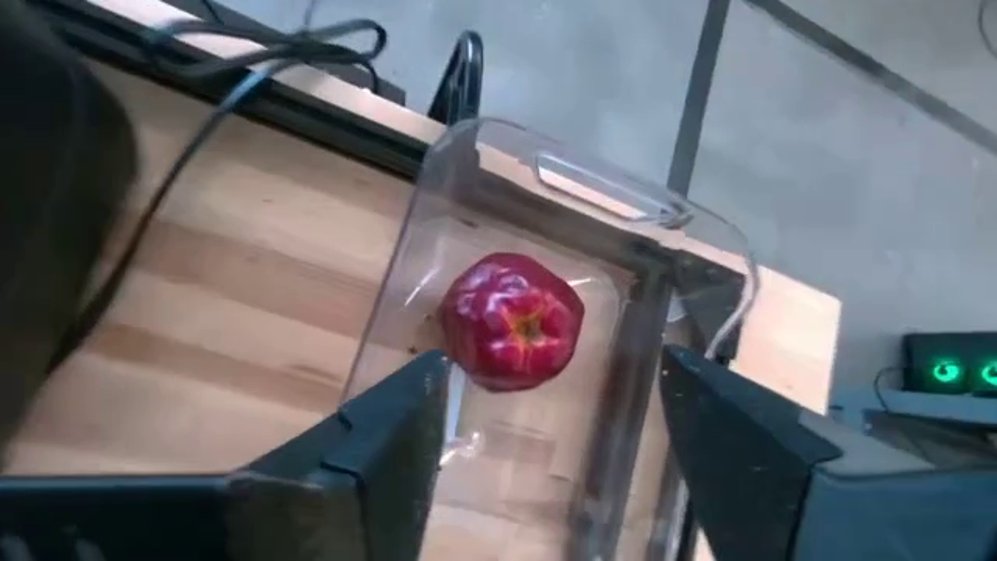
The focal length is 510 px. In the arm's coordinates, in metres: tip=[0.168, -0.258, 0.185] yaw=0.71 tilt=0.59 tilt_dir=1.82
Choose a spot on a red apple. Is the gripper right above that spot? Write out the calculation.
Red apple: at (514, 318)
Spot straight below the gripper: (430, 366)
Error right in the picture ~ 0.027 m
Error up in the picture ~ 0.022 m
Picture right, in the arm's axes = (cos(yaw), sin(yaw)) = (cos(0.71), sin(0.71)) = (0.758, 0.652)
Picture up, in the arm's axes = (-sin(yaw), cos(yaw)) = (-0.652, 0.758)
Move = error right * picture right + error up * picture up = 0.027 * (0.758, 0.652) + 0.022 * (-0.652, 0.758) = (0.006, 0.034) m
Target = tip + move = (0.168, -0.258) + (0.006, 0.034) = (0.174, -0.224) m
Distance to move = sqrt(0.006**2 + 0.034**2) = 0.035 m
Lined up (within 0.02 m)? 0.035 >= 0.02, so no
